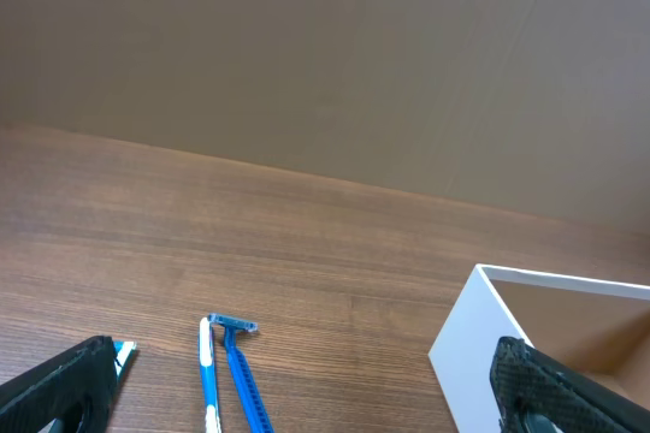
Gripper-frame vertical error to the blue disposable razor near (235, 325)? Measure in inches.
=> 5.5 in down
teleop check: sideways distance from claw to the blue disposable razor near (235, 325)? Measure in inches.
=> 2.2 in left
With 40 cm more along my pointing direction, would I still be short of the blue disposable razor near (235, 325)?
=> no
